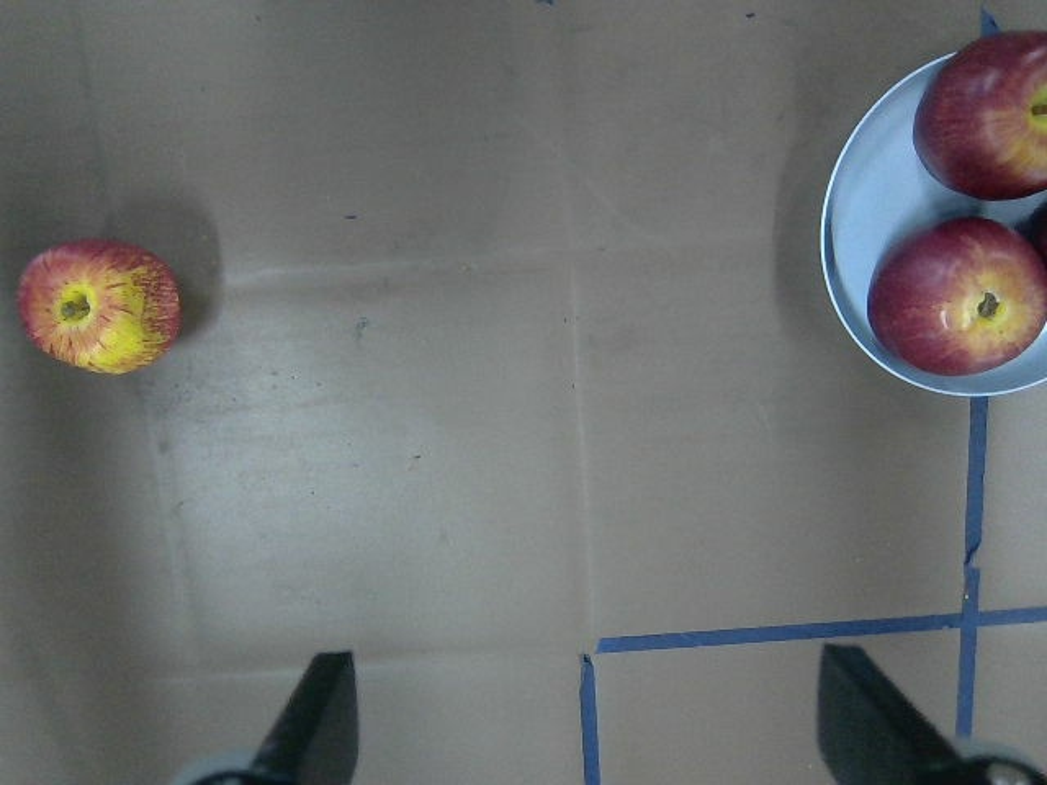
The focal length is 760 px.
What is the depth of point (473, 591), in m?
0.46
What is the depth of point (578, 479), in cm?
45.1
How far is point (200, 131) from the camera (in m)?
0.41
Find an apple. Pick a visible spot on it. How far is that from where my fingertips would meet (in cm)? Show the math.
Where the fingertips would meet: pixel (583, 668), depth ~ 16.0 cm
Apple: pixel (100, 309), depth ~ 37.3 cm
Forward = object depth - fingertip depth = 37.3 - 16.0 = 21.3 cm
Right of the fingertips ~ -22.2 cm
Down from the fingertips ~ -10.0 cm
Distance = sqrt(forward**2 + right**2 + down**2) = sqrt(21.3**2 + (-22.2)**2 + (-10.0)**2) = 32.4 cm
